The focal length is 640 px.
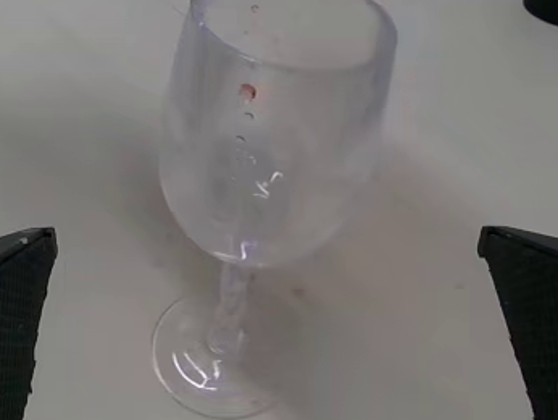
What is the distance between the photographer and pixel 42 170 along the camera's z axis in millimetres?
352

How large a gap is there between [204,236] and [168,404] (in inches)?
3.92

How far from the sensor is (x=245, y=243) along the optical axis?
208 mm

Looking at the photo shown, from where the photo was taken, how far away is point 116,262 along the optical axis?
31.9 centimetres

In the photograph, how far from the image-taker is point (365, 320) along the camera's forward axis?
1.060 ft

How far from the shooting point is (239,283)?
10.43 inches

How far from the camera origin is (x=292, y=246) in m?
0.21

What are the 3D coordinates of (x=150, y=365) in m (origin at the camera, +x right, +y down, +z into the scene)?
(-0.058, 0.070, 0.283)

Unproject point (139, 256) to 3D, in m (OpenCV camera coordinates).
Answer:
(-0.073, 0.024, 0.325)

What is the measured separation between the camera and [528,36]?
0.57 metres

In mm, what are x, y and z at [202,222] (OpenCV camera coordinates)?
(-26, 4, 208)

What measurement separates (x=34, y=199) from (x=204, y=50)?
0.20m

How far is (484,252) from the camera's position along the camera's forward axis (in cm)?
10.9

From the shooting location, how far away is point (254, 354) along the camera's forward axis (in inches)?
11.73
